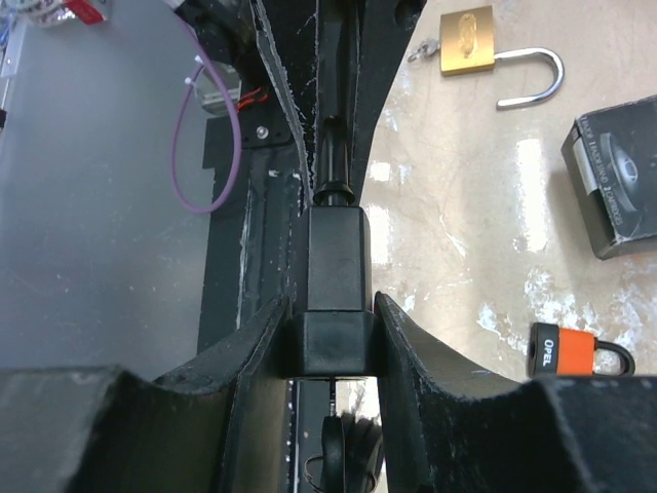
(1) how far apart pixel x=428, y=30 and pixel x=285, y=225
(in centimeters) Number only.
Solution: 25.8
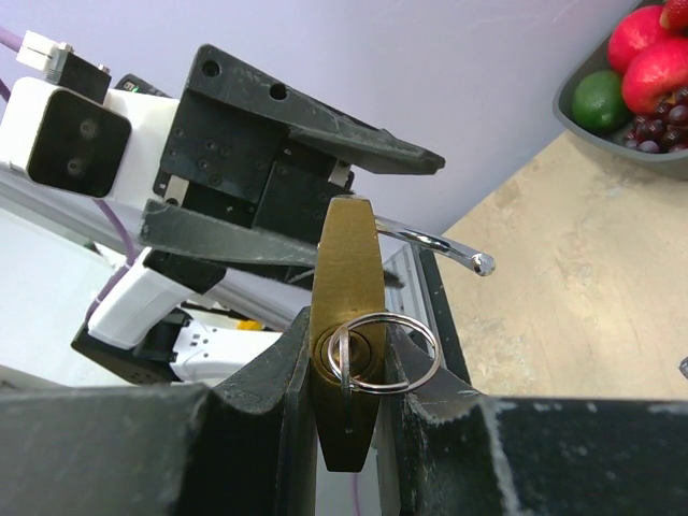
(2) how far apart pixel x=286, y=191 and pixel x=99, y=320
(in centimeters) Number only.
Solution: 33.5
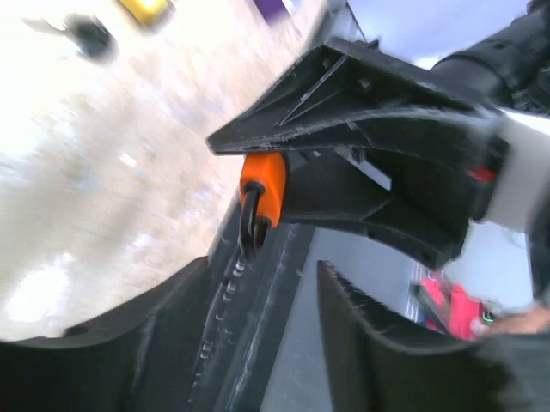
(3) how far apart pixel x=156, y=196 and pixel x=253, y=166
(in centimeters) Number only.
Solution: 19.3
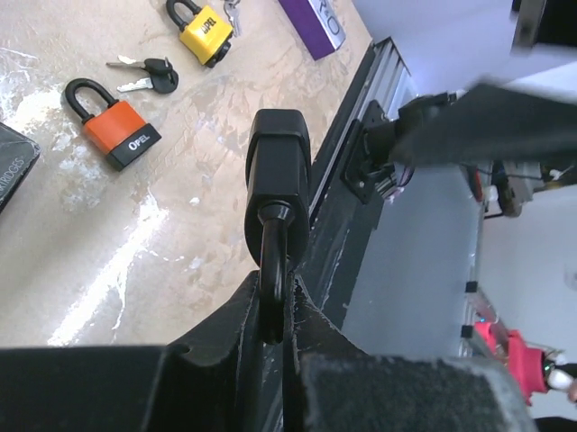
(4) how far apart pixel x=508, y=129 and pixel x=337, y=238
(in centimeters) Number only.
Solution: 34.9
